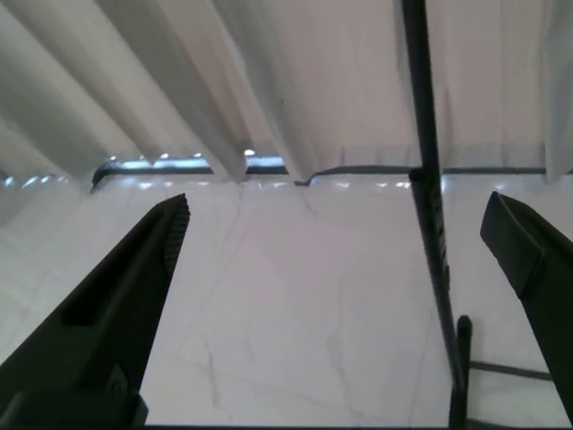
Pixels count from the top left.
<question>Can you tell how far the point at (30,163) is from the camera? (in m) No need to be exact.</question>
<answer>The depth of the point at (30,163) is 2.6 m.</answer>
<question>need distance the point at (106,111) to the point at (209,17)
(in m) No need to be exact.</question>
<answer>Between the point at (106,111) and the point at (209,17), the distance is 0.9 m.</answer>
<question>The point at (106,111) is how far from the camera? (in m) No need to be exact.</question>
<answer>The camera is separated from the point at (106,111) by 1.9 m.</answer>
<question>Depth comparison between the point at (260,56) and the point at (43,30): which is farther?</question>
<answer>Of the point at (260,56) and the point at (43,30), the more distant from the viewpoint is the point at (43,30).</answer>
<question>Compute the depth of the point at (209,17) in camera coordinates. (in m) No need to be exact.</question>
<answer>The camera depth at the point at (209,17) is 1.3 m.</answer>
